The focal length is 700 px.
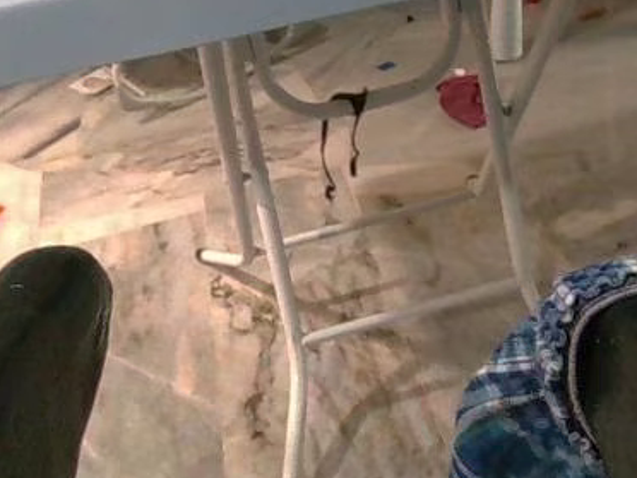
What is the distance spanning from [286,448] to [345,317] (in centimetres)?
30.0

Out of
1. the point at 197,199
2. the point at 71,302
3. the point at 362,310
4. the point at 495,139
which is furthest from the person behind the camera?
the point at 197,199

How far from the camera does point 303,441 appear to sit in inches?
38.98

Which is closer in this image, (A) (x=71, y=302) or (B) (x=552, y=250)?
(A) (x=71, y=302)

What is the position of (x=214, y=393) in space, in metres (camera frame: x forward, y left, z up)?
(1.078, 0.161, -0.238)

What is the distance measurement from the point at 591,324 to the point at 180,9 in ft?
1.06

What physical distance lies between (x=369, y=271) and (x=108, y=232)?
1.857 feet

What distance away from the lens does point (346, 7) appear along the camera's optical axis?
38.6cm

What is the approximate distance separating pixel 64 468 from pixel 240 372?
1.04 meters

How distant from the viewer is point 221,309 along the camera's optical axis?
1221mm

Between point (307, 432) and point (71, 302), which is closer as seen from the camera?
point (71, 302)

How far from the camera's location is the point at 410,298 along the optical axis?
1174 mm

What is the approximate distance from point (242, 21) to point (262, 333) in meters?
0.83

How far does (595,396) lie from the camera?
0.09m

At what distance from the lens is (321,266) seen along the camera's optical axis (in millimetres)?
1261

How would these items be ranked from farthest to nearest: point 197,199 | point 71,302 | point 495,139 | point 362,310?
point 197,199 → point 362,310 → point 495,139 → point 71,302

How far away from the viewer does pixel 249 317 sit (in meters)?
1.20

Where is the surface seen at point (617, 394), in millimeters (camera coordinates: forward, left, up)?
(89, -37, -20)

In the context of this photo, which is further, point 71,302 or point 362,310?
point 362,310

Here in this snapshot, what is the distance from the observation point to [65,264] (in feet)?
0.29

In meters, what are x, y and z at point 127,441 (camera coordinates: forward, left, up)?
(1.030, 0.285, -0.301)

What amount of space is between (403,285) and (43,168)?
97.3 centimetres

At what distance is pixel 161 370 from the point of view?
44.41 inches
